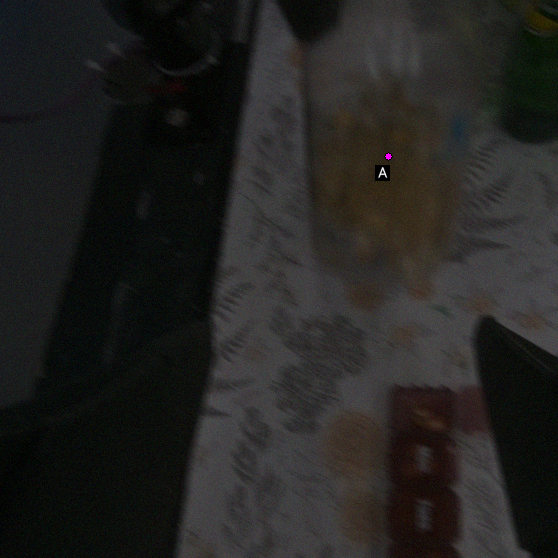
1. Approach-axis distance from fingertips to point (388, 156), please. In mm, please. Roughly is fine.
22
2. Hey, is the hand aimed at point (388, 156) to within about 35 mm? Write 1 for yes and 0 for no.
0
